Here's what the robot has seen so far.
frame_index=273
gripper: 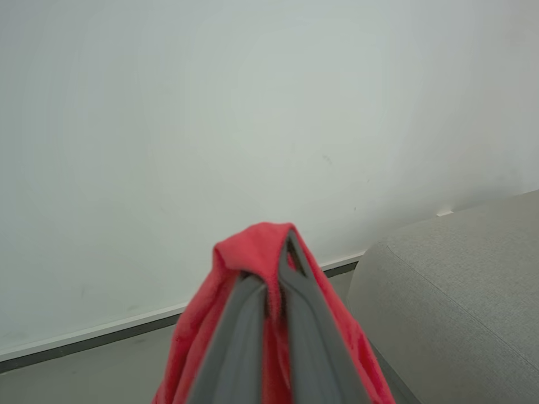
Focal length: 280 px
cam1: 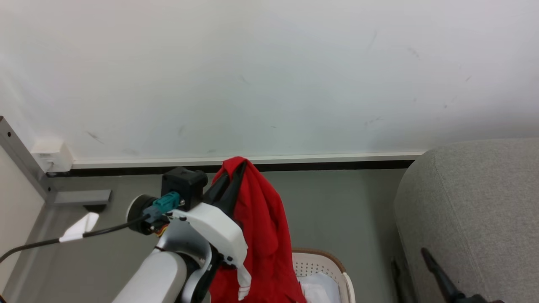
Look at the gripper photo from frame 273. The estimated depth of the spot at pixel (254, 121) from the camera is 62 centimeters.
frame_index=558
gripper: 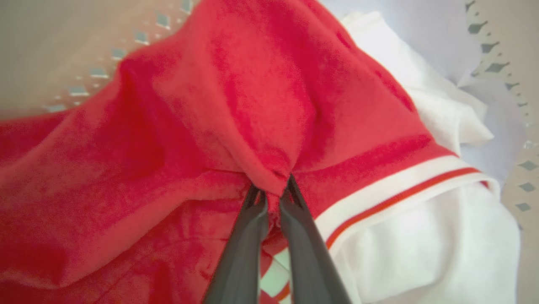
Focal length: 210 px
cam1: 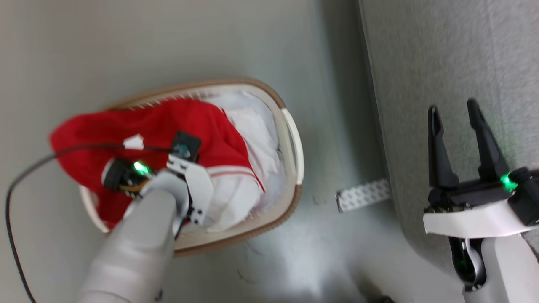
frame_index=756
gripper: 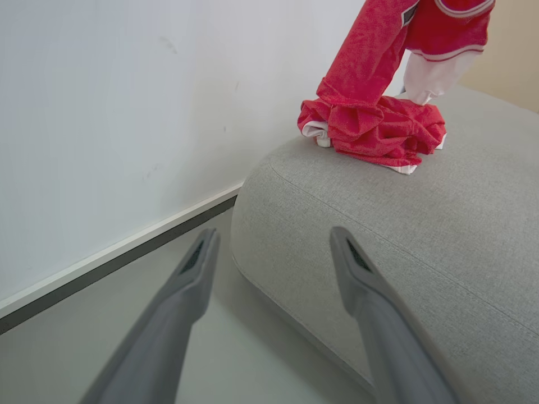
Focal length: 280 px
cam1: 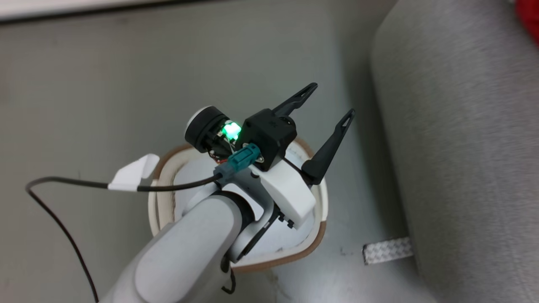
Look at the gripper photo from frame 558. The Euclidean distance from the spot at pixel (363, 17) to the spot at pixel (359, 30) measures 1 centimeter.
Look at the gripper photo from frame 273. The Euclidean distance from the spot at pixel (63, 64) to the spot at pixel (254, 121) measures 35 centimeters.
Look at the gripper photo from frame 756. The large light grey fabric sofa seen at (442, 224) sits 34 centimeters from the camera.
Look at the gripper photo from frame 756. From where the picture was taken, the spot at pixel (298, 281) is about 42 centimeters away.
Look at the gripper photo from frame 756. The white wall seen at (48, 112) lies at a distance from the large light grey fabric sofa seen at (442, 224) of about 55 centimeters.
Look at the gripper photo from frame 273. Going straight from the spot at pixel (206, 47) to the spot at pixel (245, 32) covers 8 centimeters.
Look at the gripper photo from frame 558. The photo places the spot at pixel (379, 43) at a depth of 14 centimeters.
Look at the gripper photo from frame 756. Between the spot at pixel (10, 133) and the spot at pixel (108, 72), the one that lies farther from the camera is the spot at pixel (108, 72).
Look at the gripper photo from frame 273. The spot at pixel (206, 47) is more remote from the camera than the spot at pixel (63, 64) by 7 centimeters.
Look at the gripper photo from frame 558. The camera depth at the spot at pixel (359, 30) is 14 centimeters.
